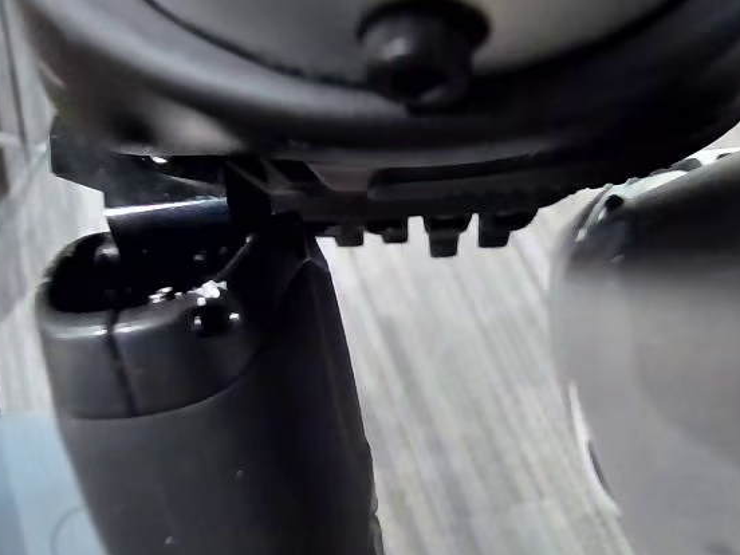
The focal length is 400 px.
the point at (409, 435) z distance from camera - 0.770 metres
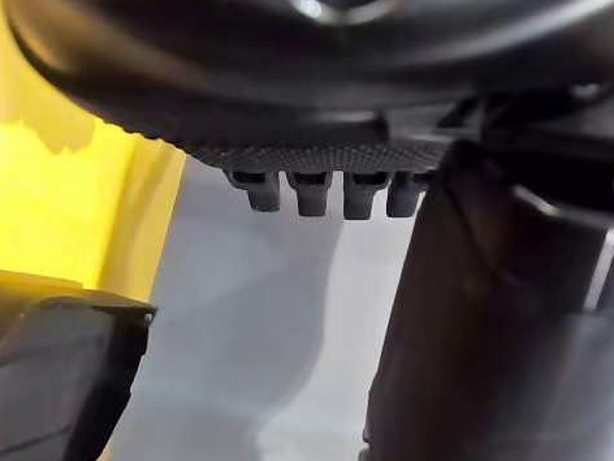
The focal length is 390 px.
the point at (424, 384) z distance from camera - 0.056 metres
